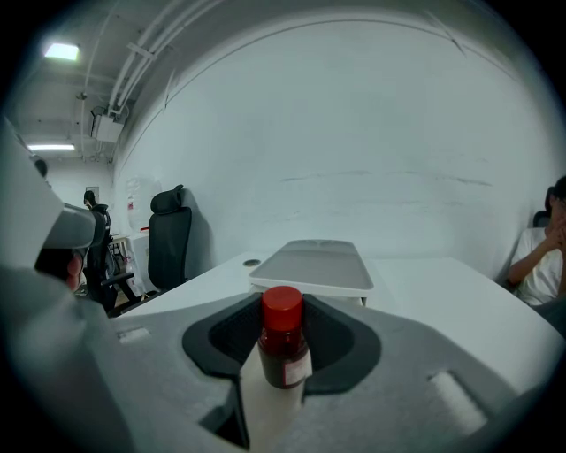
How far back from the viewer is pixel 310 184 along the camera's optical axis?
496 millimetres

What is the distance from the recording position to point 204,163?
0.656 metres

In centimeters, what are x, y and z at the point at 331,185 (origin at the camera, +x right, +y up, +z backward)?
(17.4, 15.0, -47.2)

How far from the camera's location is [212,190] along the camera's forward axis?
66.1 centimetres

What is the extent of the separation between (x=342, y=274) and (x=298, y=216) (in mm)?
347

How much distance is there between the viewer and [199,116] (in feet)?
2.081

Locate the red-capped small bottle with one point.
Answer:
(284, 346)

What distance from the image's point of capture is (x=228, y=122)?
0.570 metres

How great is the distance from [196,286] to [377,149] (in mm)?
747

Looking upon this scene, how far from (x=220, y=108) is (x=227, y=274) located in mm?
869

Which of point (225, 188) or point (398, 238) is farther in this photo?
point (225, 188)

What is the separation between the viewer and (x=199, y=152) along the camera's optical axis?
66.3 centimetres

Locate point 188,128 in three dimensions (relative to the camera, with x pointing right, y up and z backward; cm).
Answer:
(-65.4, 66.3, -67.7)

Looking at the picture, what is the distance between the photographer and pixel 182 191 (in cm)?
75.4

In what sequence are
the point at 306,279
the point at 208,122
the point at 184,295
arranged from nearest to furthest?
the point at 306,279
the point at 184,295
the point at 208,122

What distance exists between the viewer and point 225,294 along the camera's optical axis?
0.299 meters

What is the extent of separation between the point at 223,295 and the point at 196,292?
8.2cm

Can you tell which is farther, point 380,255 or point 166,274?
point 166,274
